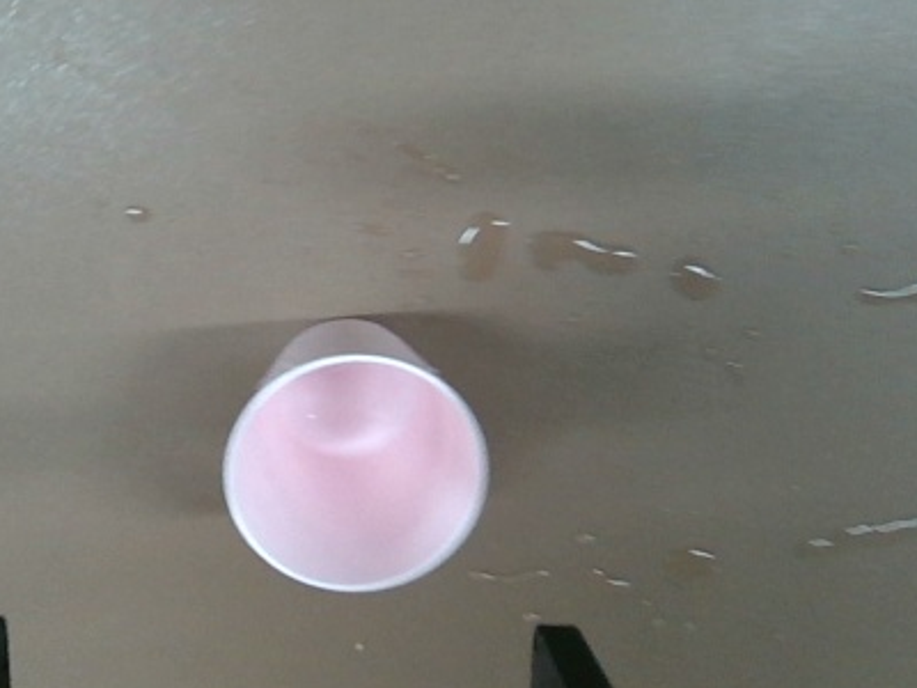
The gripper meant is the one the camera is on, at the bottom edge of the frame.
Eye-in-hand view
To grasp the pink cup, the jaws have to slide right.
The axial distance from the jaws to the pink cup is 18 cm.
